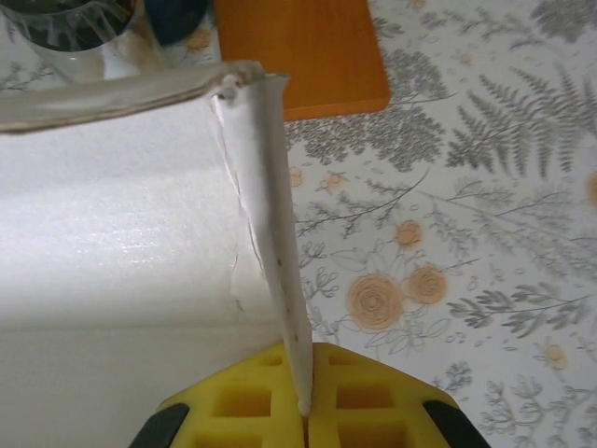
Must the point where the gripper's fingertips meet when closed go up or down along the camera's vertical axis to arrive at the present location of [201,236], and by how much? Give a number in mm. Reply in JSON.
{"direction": "up", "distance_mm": 32}

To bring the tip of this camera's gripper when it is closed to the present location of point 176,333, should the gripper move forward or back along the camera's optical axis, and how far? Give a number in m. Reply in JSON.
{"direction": "forward", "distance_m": 0.032}

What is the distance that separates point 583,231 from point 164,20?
351 mm

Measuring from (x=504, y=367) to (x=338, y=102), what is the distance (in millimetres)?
223

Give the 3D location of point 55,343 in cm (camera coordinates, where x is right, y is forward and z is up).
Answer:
(-8.9, 13.0, -4.3)

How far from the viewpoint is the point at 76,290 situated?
11.8cm

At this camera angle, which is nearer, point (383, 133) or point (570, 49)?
point (383, 133)

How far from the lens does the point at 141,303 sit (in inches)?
4.71

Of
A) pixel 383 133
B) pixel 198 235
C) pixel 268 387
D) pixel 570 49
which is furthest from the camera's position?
pixel 570 49

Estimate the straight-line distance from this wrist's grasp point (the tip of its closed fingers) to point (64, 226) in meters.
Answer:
0.079

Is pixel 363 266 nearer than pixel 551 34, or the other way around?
pixel 363 266

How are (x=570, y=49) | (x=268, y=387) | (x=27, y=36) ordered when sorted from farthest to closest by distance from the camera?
(x=570, y=49) > (x=27, y=36) > (x=268, y=387)

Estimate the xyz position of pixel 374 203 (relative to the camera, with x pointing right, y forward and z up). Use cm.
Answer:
(5.4, 27.0, 1.5)

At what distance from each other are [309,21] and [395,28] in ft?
0.257

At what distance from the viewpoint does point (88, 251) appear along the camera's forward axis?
11.0 centimetres

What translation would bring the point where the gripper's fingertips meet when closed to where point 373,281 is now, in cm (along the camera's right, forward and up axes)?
(5.0, 16.5, -0.5)

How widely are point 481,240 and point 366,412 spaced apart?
0.246m

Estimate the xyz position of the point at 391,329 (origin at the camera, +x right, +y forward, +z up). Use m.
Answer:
(0.063, 0.253, -0.073)

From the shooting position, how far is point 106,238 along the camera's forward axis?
10.7 centimetres

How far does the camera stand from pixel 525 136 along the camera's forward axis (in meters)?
0.295

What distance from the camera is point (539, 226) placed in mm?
279

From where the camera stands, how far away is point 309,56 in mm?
270

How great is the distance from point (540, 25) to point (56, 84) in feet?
1.322

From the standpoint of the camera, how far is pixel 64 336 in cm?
12.9

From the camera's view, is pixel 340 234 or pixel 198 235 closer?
pixel 198 235

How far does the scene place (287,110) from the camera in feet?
0.861

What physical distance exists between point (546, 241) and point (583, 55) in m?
0.177
